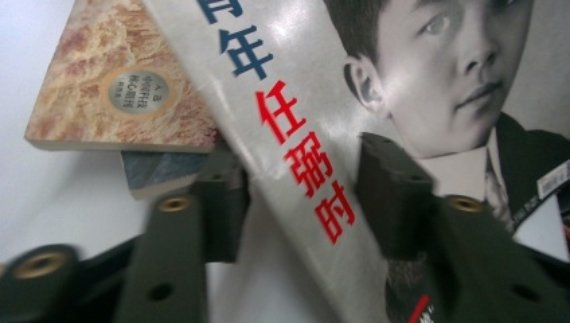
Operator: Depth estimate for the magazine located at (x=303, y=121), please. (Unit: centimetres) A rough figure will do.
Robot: Estimated at 10 cm.
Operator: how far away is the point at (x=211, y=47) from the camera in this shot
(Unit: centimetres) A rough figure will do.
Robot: The depth is 8 cm.
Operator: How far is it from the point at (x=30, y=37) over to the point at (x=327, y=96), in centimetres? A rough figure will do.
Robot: Around 17 cm.
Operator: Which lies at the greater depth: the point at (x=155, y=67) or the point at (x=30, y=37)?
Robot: The point at (x=30, y=37).
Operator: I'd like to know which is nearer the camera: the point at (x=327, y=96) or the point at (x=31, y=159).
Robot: That's the point at (x=327, y=96).
